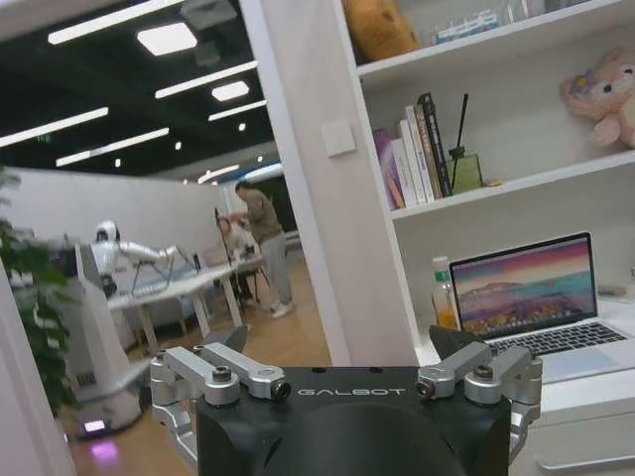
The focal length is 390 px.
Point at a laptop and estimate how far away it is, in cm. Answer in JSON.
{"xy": [528, 297], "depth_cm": 85.3}
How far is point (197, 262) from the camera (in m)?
4.655
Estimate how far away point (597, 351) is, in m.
0.730
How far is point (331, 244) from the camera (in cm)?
119.5
